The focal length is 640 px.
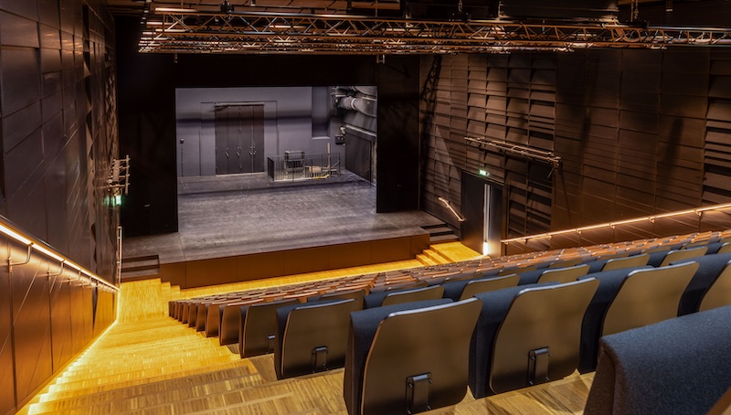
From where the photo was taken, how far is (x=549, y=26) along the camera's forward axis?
980 cm

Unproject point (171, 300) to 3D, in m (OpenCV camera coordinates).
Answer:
(-4.25, 2.03, 13.89)

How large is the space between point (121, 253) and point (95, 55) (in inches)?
285

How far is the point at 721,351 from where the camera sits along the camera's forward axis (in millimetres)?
1354

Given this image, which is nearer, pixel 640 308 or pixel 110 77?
pixel 640 308

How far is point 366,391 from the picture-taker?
2.68 m

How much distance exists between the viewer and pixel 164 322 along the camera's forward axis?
10.9 m

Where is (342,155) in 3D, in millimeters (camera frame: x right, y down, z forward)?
(-963, -2133, 26250)

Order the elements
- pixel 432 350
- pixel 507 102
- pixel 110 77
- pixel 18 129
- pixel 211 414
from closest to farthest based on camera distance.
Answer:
pixel 432 350 → pixel 211 414 → pixel 18 129 → pixel 110 77 → pixel 507 102

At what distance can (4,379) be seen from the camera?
3.26m

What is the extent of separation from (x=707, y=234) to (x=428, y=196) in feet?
37.1

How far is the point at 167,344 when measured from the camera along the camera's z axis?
823 cm

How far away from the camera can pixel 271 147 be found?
2519 cm

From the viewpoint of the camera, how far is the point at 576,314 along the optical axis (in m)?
3.18

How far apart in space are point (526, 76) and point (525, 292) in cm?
1309

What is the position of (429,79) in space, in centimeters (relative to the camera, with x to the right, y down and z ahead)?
(196, -397, 1964)

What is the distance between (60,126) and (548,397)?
16.0ft

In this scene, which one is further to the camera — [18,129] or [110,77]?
[110,77]

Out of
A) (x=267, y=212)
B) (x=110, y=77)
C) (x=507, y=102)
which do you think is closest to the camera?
(x=110, y=77)

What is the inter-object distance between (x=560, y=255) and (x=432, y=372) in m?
7.44

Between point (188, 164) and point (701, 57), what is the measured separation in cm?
1851

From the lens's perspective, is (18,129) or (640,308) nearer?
(640,308)

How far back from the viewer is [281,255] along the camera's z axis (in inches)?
636
